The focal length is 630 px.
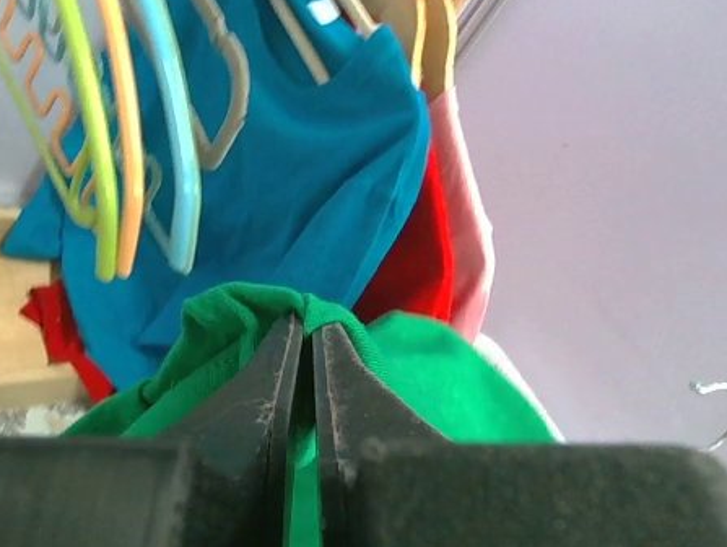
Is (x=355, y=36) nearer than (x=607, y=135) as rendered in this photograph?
Yes

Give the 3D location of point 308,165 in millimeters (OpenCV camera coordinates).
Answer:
(-48, -92, 534)

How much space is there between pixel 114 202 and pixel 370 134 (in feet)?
0.740

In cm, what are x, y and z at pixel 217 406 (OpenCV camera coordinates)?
(-2.1, 1.9, 9.1)

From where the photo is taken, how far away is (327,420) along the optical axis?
3.46 inches

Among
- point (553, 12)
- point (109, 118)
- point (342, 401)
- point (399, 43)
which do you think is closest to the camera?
point (342, 401)

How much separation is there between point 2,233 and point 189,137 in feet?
1.695

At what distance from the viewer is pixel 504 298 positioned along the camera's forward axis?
3.249 ft

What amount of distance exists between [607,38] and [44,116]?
2.481 ft

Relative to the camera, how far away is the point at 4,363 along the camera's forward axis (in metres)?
0.645

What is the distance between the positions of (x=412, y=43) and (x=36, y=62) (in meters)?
0.294

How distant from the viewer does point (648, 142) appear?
0.838m

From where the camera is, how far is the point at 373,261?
51.6 cm

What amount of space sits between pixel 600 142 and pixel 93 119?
2.424 feet

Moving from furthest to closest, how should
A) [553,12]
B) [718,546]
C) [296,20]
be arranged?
[553,12], [296,20], [718,546]

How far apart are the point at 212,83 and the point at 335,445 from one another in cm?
63.1

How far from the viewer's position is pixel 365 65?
1.611ft

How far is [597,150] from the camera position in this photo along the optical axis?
2.901ft

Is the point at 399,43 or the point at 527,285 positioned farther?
the point at 527,285

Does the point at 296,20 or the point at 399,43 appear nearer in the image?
the point at 399,43

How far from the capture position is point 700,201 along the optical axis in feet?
2.619

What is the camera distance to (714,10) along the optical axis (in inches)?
30.70

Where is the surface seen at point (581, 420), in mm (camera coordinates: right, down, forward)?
(302, 204, 910)
